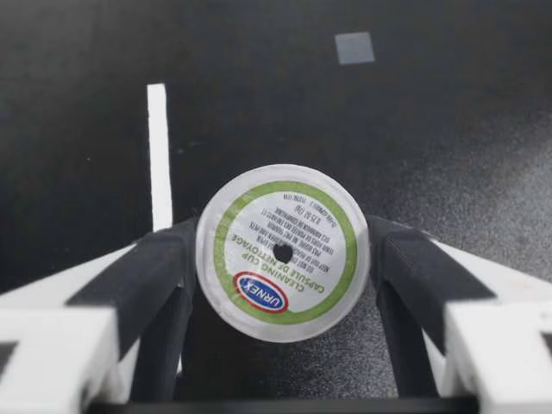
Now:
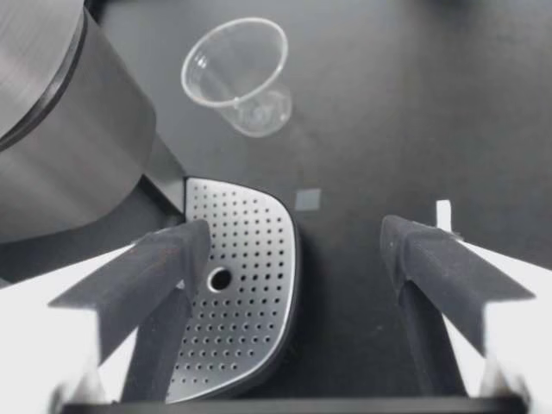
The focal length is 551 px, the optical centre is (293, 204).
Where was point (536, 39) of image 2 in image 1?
out of view
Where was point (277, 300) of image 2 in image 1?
out of view
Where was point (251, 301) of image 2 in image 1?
out of view
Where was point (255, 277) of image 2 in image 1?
out of view
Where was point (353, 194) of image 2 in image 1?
[39, 87]
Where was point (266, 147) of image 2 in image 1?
out of view
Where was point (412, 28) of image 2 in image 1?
out of view
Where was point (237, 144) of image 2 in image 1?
out of view
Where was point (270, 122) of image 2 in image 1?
out of view
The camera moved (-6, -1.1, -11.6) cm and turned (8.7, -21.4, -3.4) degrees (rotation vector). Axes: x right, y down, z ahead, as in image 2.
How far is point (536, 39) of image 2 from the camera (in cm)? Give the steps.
Match in image 1: out of view, so can't triangulate
Estimated depth ≈ 44.0 cm
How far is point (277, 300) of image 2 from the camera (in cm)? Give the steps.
Match in image 1: out of view, so can't triangulate
Estimated depth ≈ 38.4 cm
